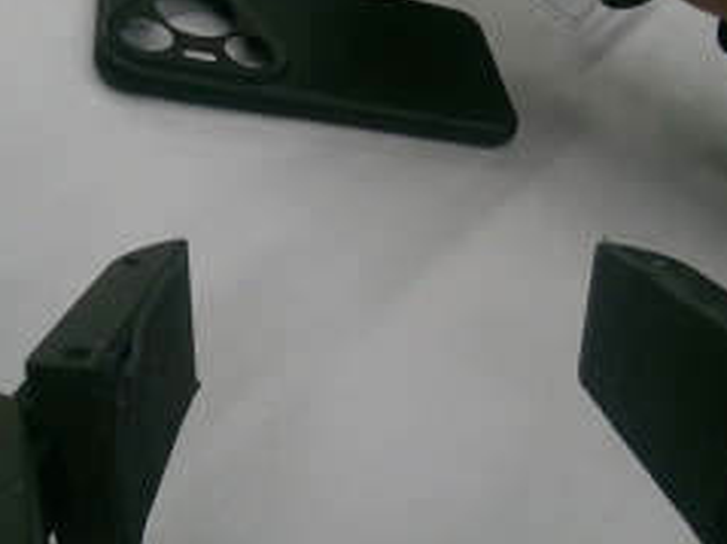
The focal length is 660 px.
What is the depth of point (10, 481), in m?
0.060
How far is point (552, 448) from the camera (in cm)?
20.4
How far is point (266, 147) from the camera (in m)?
0.229
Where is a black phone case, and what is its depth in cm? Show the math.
Position in the image: (348, 56)
Edges: (99, 9), (493, 69)
Apparent span = √((493 − 99)² + (69 − 9)²) = 399 px
Real span ≈ 16.1 cm
Depth = focal length × real span ÷ apparent span = 660 × 16.1 ÷ 399 = 26.6 cm
